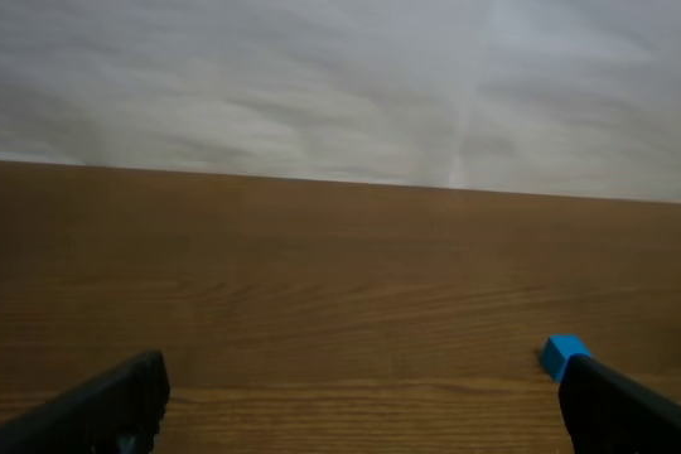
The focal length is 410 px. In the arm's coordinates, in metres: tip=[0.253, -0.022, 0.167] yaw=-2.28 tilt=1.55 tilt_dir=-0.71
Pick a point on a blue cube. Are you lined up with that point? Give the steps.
Blue cube: pixel (554, 360)
Going straight down, the gripper lands: below the image
Error right in the image ≈ 0.172 m
Error up in the image ≈ 0.191 m
Image right, in the arm's axes = (cos(yaw), sin(yaw)) = (cos(-2.28), sin(-2.28)) = (-0.651, -0.759)
Image up, in the arm's axes = (-sin(yaw), cos(yaw)) = (0.759, -0.651)
Move = error right · image right + error up · image up = 0.172 · (-0.651, -0.759) + 0.191 · (0.759, -0.651) = (0.033, -0.255) m
Target = tip + move = (0.253, -0.022) + (0.033, -0.255) = (0.286, -0.277) m
Distance to move = √(0.033² + (-0.255)²) = 0.257 m
Lined up (within 0.02 m)? 0.257 ≥ 0.02, so no
